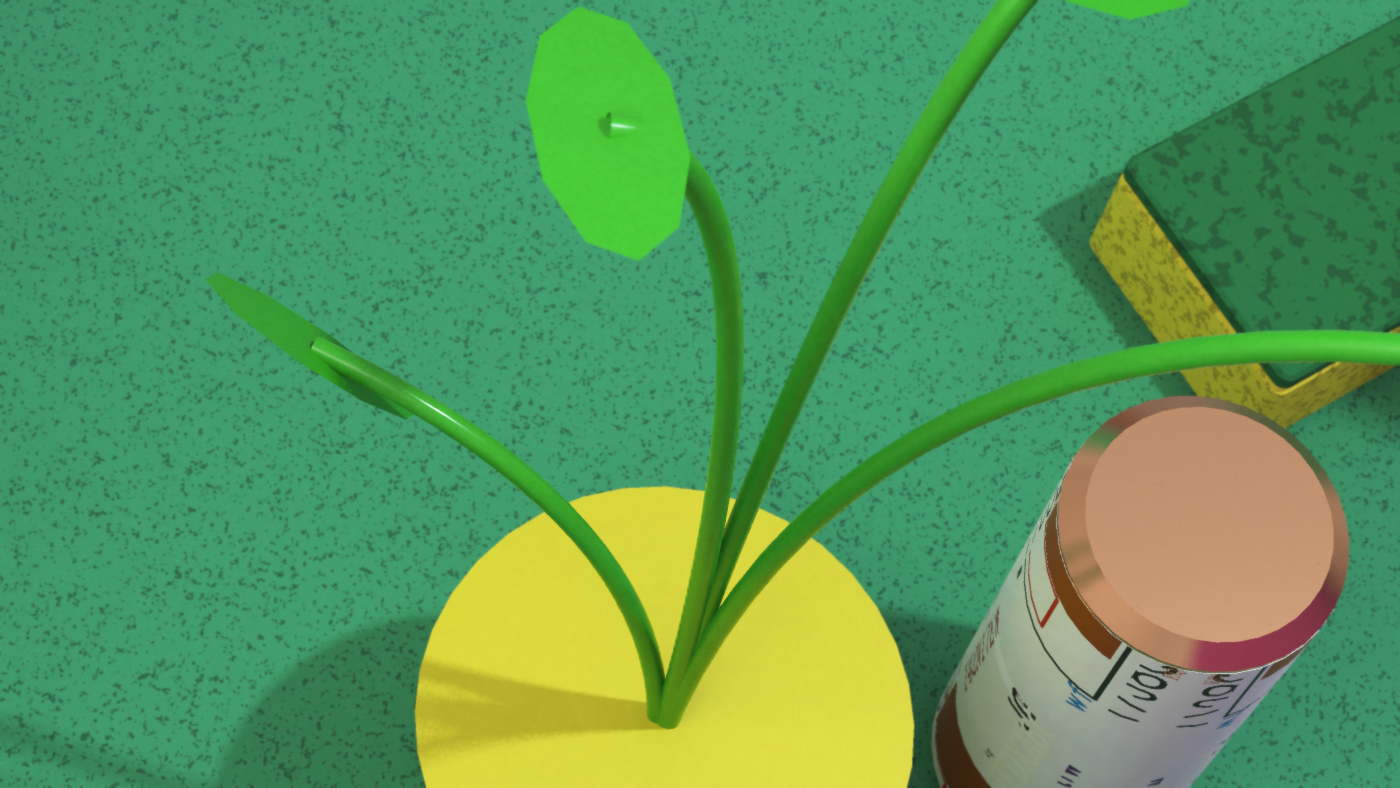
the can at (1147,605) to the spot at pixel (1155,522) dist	1.6 cm.
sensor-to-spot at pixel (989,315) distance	74.1 cm.
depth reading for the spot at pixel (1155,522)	57.6 cm.
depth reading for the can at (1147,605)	56.9 cm.
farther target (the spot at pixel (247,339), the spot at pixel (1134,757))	The spot at pixel (247,339).
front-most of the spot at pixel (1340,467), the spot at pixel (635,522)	The spot at pixel (635,522).
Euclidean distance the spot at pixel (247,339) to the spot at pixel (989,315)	16.7 cm.
